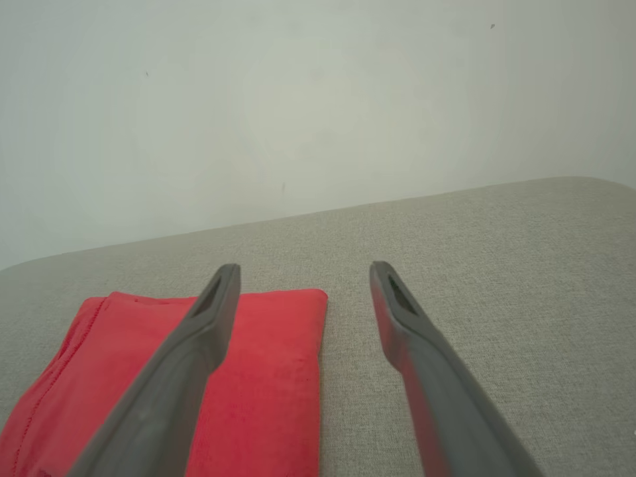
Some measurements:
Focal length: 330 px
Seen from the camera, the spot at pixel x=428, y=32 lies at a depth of 514 millimetres.
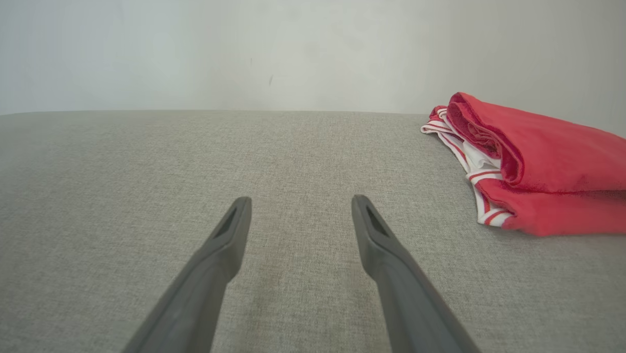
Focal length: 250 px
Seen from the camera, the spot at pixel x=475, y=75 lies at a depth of 444 millimetres.
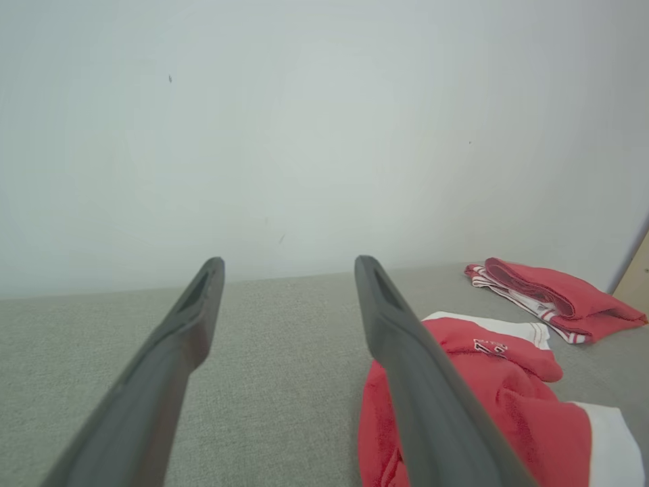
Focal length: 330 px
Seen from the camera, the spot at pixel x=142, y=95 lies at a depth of 425 millimetres.
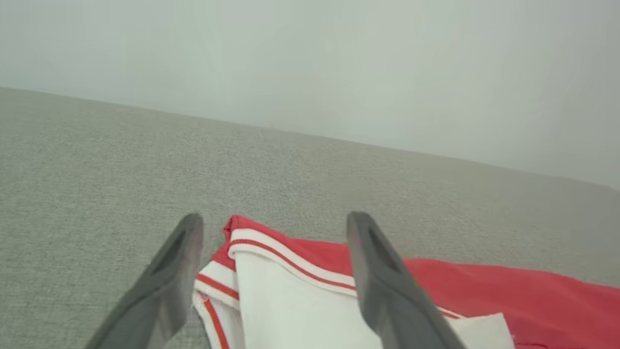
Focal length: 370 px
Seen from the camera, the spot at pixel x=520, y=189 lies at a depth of 470 millimetres.
